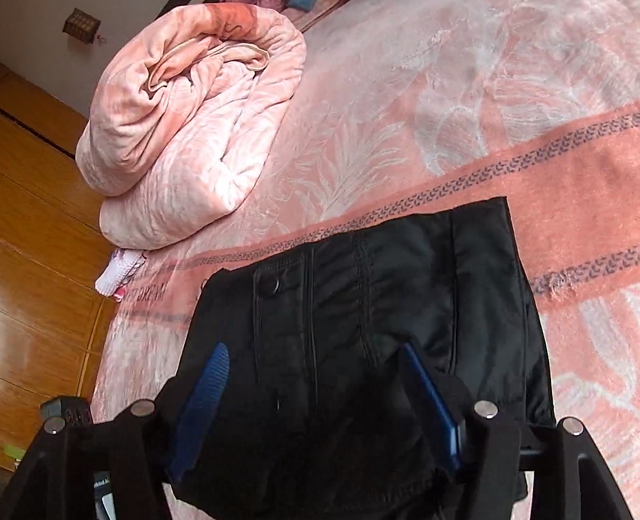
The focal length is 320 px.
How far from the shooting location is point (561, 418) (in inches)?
5.20

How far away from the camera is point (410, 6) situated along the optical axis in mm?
497

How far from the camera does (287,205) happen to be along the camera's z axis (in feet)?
1.48

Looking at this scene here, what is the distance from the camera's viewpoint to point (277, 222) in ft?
1.47

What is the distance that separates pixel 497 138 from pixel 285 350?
254 millimetres

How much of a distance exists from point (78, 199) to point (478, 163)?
2.33 m

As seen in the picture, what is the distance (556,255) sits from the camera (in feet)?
0.58

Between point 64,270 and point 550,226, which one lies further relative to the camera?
point 64,270

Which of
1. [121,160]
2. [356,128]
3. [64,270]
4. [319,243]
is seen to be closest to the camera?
[319,243]

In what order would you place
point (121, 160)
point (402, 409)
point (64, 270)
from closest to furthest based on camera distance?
point (402, 409)
point (121, 160)
point (64, 270)

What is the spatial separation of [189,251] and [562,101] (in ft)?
2.17

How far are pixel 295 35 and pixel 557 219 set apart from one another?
728 millimetres

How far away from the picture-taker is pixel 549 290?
0.17 m

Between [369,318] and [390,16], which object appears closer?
[369,318]

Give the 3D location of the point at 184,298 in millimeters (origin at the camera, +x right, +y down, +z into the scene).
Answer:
(-242, 68, 544)

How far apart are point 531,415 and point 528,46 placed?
0.38 m

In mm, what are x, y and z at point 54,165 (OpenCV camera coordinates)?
(-1825, -663, 1605)

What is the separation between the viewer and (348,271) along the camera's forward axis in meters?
0.20

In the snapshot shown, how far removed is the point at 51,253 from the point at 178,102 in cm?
176.2

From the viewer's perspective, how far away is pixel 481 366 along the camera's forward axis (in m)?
0.13

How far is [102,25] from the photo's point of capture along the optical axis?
3.964 ft

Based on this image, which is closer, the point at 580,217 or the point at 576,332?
the point at 576,332

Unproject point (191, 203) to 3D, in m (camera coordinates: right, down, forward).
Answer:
(-0.229, -0.102, 0.542)
